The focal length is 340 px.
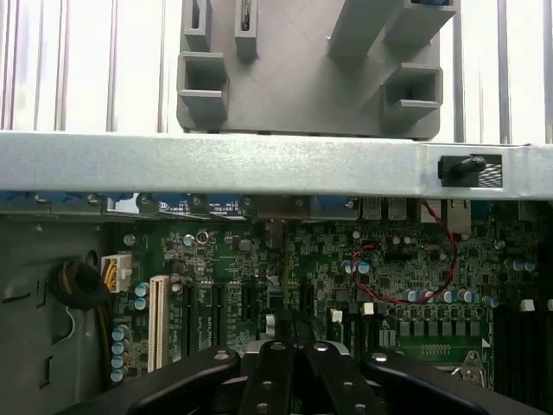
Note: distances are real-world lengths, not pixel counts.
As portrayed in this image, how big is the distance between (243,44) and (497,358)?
297mm

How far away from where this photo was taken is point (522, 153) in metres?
0.100

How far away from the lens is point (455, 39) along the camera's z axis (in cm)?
28.2

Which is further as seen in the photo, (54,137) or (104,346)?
(104,346)

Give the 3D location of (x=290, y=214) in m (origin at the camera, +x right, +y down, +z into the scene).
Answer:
(0.006, 0.001, 0.134)

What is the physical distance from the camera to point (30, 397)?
16.6 cm

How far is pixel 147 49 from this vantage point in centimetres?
26.7

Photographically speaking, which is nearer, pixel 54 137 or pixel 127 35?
pixel 54 137

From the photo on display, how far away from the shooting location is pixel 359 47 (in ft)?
0.850

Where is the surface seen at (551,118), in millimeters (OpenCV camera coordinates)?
(231, -78, 281)

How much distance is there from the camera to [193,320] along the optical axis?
0.239 meters

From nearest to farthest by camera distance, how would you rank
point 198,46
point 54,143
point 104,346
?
point 54,143, point 104,346, point 198,46

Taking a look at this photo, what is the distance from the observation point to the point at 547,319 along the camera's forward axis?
0.247m

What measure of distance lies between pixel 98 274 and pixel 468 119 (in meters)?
0.301

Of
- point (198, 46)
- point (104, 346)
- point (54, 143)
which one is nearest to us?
point (54, 143)

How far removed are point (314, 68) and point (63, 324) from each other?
0.804 feet

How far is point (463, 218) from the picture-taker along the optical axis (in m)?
0.224

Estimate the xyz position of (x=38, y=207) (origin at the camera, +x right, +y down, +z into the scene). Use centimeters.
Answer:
(-9.4, -0.2, 13.3)

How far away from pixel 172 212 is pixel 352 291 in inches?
5.90

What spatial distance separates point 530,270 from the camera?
25.1 cm

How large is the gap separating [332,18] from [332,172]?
0.228 metres

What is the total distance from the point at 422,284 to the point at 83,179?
0.757 feet
